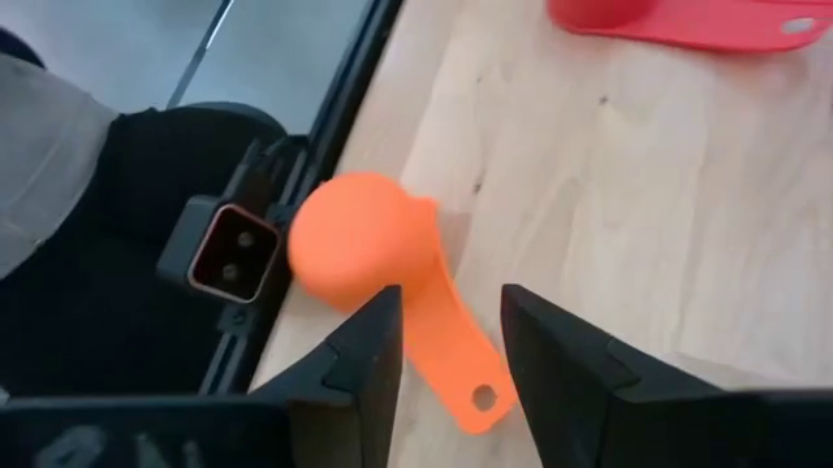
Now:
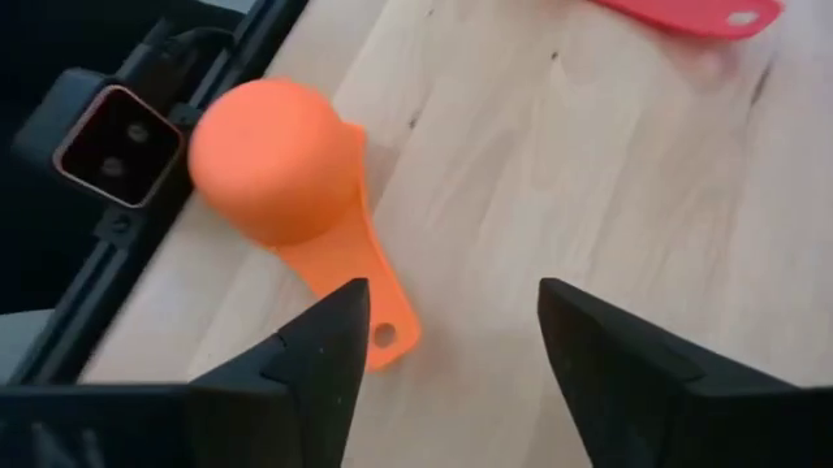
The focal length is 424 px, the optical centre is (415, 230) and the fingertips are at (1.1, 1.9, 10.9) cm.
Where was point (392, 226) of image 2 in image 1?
[475, 287]
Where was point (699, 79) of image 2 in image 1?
[765, 94]
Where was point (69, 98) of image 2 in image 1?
[194, 223]
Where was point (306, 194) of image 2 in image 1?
[390, 268]
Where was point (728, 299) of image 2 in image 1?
out of view
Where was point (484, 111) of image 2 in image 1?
[545, 163]
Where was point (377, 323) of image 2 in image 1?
[475, 386]
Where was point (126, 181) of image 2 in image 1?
[240, 281]
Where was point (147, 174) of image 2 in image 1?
[256, 273]
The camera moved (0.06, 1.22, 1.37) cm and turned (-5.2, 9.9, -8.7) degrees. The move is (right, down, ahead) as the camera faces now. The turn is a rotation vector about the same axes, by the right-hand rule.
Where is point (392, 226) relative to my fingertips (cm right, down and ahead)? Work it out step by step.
Same point in image 1: (475, 287)
Lens distortion: small
Without the rotation = (475, 287) rotated by (5.2, -9.9, 8.7) degrees = (395, 251)
Disparity in y = 251 - 226 = 25 px
Pixels from centre = 251 - 230 = 21 px
Depth = (focal length * move down - pixels from centre * move ahead) / disparity = (424 * 1.22 - 21 * 1.37) / 25 = (517.28 - 28.77) / 25 = 488.51 / 25 = 19.5 cm
Right of the camera = (x - centre x) * depth / focal length = (392 - 415) * 19.5 / 424 = -1.1 cm
Down from the camera = (y - centre y) * depth / focal length = (226 - 230) * 19.5 / 424 = -0.2 cm
From the fingertips = (right, down, depth) - fingertips = (-1.1, -0.2, 19.5) - (1.1, 1.9, 10.9) = (-2.2, -2.1, 8.6) cm
Between the fingers? no
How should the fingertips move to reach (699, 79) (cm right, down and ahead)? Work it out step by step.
Same point in image 1: (765, 94)
Lens distortion: small
Without the rotation = (765, 94) rotated by (5.2, -9.9, 8.7) degrees = (680, 114)
Disparity in y = 114 - 79 = 35 px
Pixels from centre = 114 - 230 = -116 px
Depth = (focal length * move down - pixels from centre * move ahead) / disparity = (424 * 1.22 - (-116) * 1.37) / 35 = (517.28 - (-158.92)) / 35 = 676.2 / 35 = 19.3 cm
Right of the camera ≈ 13.1 cm
Down from the camera ≈ -7.0 cm
From the fingertips = (right, down, depth) - fingertips = (13.1, -7.0, 19.3) - (1.1, 1.9, 10.9) = (12.0, -8.9, 8.4) cm
Between the fingers? no
